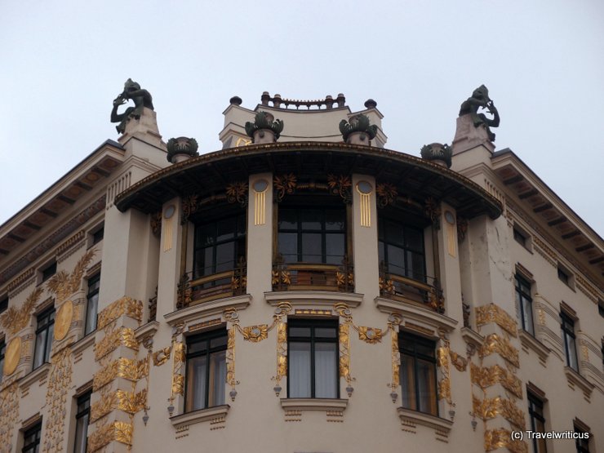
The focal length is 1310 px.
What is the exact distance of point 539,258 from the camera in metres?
40.7

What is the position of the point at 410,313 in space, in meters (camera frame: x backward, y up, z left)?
(-34.28, -2.28, -2.85)

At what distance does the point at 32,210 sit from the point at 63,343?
15.4 ft

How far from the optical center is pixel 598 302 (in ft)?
146

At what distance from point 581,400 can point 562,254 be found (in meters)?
5.04

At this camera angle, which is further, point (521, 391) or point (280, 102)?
point (280, 102)

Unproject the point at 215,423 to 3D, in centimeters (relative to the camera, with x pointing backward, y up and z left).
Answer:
(-3247, -487, 215)

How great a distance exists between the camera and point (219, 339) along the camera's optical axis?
34125mm

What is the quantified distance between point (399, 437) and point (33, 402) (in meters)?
12.0

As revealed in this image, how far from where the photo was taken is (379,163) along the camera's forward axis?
117ft

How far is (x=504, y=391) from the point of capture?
35.2 metres

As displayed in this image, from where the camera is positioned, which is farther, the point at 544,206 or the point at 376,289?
the point at 544,206

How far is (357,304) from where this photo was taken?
33906 millimetres

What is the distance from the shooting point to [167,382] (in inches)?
1335

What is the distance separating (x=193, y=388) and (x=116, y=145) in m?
8.50

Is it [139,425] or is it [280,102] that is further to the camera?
[280,102]

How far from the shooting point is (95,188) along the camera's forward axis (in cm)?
3938

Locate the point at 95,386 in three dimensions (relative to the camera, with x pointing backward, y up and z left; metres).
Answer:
(-35.44, -4.32, 5.59)

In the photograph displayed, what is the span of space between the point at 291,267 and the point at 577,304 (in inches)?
472

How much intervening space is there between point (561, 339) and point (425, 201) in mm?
6934

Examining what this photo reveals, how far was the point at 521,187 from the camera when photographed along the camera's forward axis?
39594 millimetres
